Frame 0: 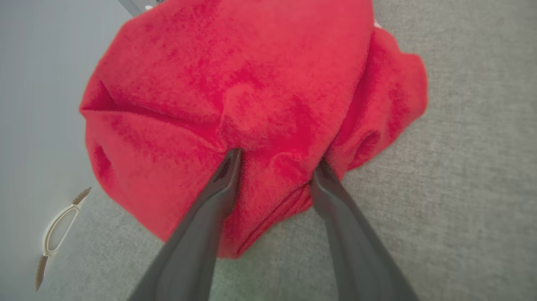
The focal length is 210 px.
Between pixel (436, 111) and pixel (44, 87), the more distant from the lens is pixel (44, 87).
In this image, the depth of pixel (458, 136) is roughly 2.9 inches.
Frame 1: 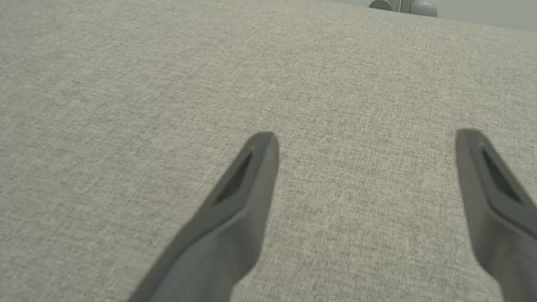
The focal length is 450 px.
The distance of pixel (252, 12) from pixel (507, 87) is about 7.3 inches.
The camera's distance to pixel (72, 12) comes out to 12.6 inches.
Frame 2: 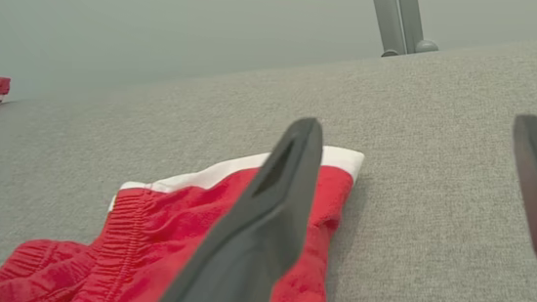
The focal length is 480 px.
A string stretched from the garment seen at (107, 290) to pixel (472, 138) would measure 9.1 inches.
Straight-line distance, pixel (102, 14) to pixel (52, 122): 17.0 inches.
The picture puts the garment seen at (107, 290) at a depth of 10.8 inches.
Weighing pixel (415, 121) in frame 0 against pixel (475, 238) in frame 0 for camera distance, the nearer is pixel (475, 238) in frame 0.
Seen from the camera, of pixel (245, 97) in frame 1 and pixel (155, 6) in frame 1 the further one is pixel (155, 6) in frame 1.
